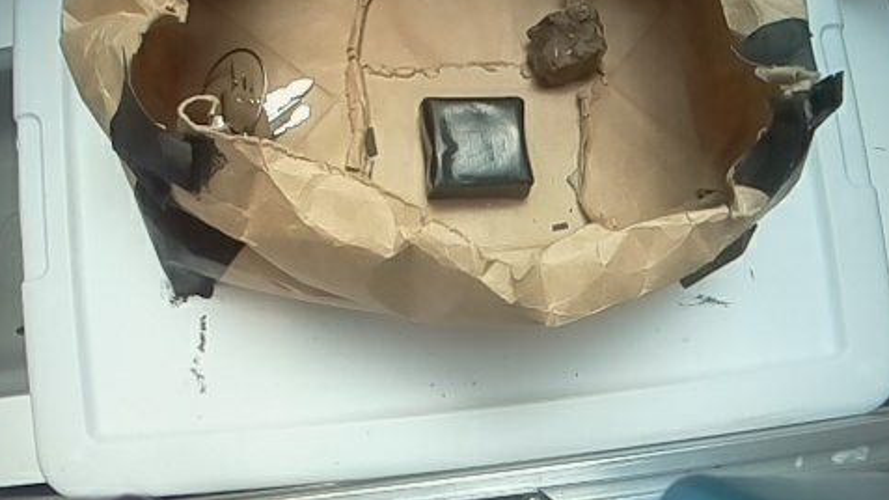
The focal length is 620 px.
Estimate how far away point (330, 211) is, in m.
0.184
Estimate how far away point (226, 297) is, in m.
0.293
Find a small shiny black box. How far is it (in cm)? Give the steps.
Position in the image: (476, 148)
Edges: (424, 150), (527, 147)
Size in the image = √((527 - 424)² + (150 - 147)²) = 103 px
Physical size ≈ 4.7 cm
Distance from the camera = focal length · physical size / size in the image = 620 · 4.7 / 103 = 28.3 cm
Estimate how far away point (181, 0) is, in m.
0.205
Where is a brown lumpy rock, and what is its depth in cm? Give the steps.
Position in the image: (569, 43)
Edges: (526, 52), (602, 33)
Size in the image = √((602 - 526)² + (52 - 33)²) = 78 px
Physical size ≈ 3.5 cm
Distance from the camera = focal length · physical size / size in the image = 620 · 3.5 / 78 = 27.8 cm
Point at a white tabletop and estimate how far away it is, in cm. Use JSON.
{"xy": [448, 374], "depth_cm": 28.8}
